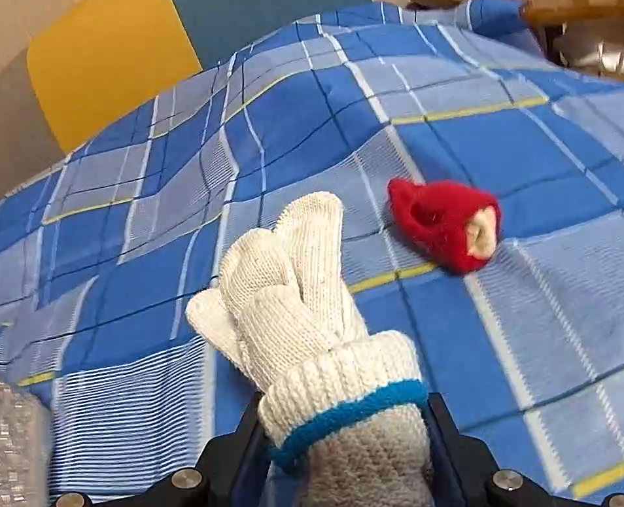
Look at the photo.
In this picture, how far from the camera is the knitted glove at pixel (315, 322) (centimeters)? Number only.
11.1
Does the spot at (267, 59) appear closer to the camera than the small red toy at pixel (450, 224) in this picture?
no
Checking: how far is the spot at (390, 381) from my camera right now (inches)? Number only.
3.6
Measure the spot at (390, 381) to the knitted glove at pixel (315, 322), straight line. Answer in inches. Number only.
1.1
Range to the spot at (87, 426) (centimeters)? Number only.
24.9
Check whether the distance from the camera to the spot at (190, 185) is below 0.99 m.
yes
